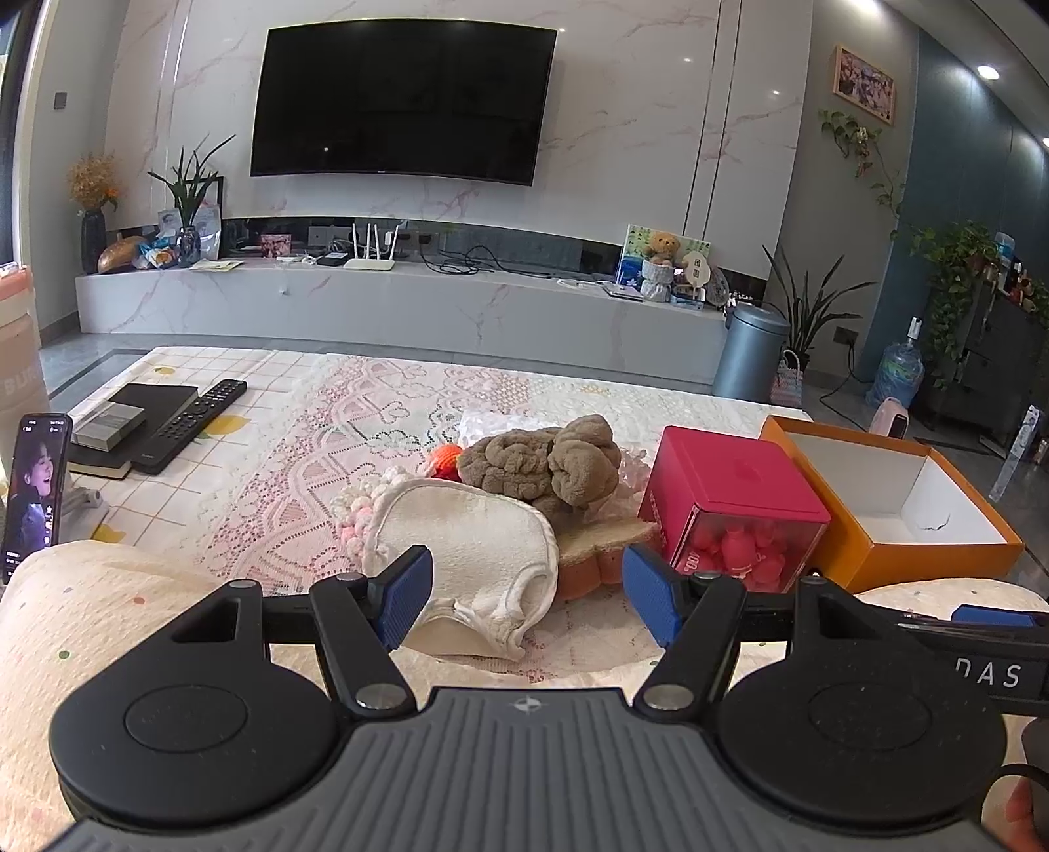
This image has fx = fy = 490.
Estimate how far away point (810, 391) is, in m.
2.158
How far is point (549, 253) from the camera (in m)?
1.970
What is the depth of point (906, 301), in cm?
201.5
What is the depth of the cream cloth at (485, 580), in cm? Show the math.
Real span ~ 12.9 cm
Endpoints: (364, 546), (553, 599)
Apparent span = sqrt((553 - 364)**2 + (599 - 546)**2) = 196 px
Distance from the camera = focal length * real span / apparent span = 490 * 12.9 / 196 = 32.2 cm
